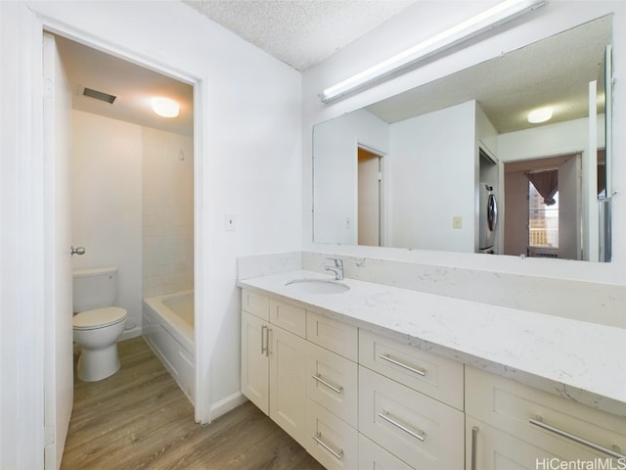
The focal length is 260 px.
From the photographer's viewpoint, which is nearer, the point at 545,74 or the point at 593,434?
the point at 593,434

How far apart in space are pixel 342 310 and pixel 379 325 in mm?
178

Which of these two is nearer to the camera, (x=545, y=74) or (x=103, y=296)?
(x=545, y=74)

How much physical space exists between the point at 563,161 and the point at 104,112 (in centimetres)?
324

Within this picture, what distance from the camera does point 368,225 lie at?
1674 mm

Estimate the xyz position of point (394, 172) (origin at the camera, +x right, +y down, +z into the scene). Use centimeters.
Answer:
(48, -37, 155)

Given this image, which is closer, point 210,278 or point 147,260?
point 210,278

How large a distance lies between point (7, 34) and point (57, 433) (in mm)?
1601

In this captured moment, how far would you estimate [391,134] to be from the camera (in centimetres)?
155

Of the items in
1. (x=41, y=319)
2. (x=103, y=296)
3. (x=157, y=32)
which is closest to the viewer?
(x=41, y=319)

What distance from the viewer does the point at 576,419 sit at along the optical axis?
0.61m

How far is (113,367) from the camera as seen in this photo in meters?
2.01

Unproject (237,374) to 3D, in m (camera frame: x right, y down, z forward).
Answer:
(-0.48, 0.88, 1.67)

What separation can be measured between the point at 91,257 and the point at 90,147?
101 centimetres

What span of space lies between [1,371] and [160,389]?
107 cm

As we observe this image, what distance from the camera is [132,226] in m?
2.70

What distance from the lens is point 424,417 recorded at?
834 mm

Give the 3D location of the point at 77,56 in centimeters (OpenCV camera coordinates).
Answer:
(-131, -99, 146)

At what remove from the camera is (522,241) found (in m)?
1.12

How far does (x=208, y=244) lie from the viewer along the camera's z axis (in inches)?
59.6

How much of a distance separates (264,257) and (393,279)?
2.73ft

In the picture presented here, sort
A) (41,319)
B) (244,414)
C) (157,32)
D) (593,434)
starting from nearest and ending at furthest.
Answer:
(593,434) → (41,319) → (157,32) → (244,414)

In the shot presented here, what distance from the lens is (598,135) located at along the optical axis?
3.17ft
